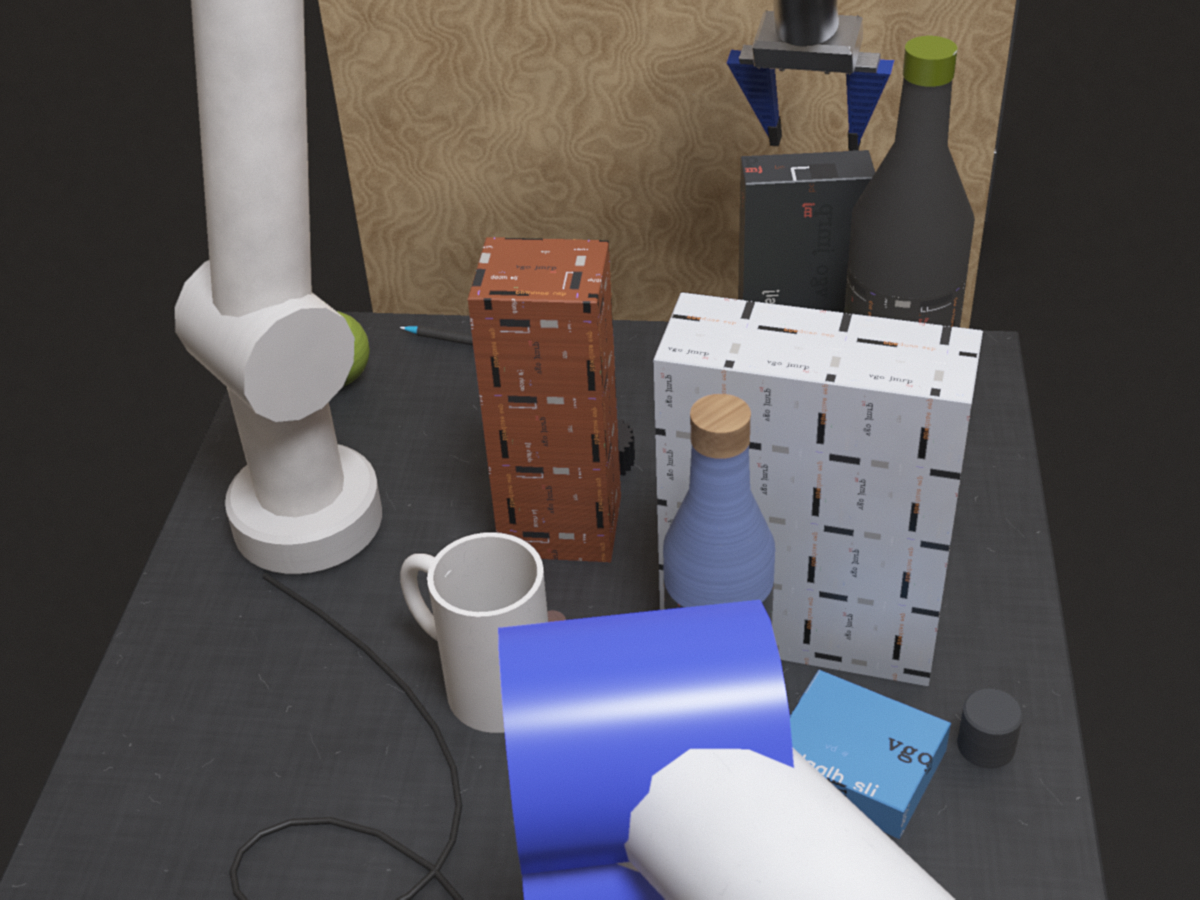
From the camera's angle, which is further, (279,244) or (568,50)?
(568,50)

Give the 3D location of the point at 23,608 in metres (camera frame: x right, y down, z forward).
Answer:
(-0.829, 0.228, 2.198)

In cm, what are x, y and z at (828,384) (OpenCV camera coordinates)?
(11.8, -3.4, 78.6)

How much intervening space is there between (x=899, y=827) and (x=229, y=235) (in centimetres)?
49.8

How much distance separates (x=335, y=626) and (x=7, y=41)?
10.097 ft

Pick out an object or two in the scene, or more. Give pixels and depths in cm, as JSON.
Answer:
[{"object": "cylinder", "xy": [989, 728], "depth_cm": 84.9}]

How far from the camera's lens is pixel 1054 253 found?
2.749 m

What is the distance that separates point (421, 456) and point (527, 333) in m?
0.235

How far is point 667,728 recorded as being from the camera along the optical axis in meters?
0.556

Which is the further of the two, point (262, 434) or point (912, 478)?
point (262, 434)

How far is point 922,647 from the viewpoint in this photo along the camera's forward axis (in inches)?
35.21

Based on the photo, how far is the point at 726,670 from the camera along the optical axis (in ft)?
1.854

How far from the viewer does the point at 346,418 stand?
1129 millimetres

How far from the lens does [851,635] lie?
35.59 inches

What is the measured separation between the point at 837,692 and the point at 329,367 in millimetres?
360

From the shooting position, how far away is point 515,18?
1.381 meters

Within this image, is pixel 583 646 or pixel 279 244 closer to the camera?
pixel 583 646

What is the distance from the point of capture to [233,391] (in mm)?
921
